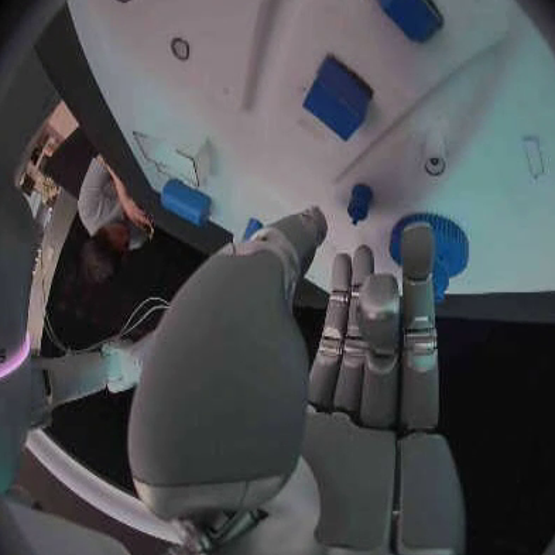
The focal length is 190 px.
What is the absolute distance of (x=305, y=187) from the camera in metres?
0.15

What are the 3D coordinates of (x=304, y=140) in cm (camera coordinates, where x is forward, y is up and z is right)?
(10.8, 6.9, 1.5)

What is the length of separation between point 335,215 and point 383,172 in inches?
2.39

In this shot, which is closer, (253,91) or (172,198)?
(253,91)

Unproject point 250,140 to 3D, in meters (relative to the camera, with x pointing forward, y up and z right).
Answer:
(0.129, 0.081, -0.021)

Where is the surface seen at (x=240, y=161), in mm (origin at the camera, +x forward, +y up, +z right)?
(155, 81, -33)

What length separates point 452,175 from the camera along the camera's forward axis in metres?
0.07

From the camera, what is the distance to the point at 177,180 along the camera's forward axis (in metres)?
0.23

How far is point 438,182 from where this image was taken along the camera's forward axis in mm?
83

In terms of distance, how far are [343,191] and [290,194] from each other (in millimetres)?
51

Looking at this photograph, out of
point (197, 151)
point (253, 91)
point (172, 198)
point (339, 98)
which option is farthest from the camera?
point (172, 198)

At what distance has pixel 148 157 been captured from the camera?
0.17 metres

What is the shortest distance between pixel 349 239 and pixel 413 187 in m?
0.09

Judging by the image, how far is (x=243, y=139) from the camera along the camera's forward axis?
13.0 centimetres

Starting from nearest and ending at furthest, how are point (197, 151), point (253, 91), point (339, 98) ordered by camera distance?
point (339, 98) → point (253, 91) → point (197, 151)

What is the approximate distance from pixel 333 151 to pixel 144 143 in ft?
0.57

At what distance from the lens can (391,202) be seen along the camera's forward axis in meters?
0.12

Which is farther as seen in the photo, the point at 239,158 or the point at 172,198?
the point at 172,198

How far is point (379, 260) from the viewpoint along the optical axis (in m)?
0.19

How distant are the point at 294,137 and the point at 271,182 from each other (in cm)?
5.6

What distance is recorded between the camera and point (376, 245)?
0.549ft

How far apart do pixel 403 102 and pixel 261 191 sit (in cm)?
14.0

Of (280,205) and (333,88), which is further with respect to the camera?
(280,205)
